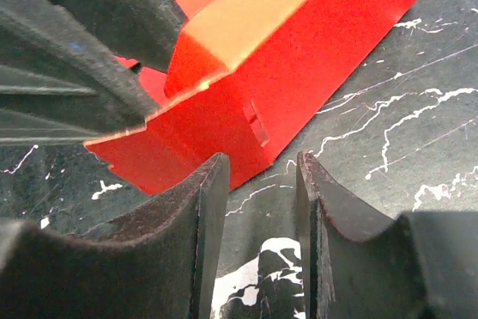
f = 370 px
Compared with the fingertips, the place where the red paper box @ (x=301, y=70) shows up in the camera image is higher.
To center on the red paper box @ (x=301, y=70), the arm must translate right.
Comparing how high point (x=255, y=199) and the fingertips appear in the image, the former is lower.
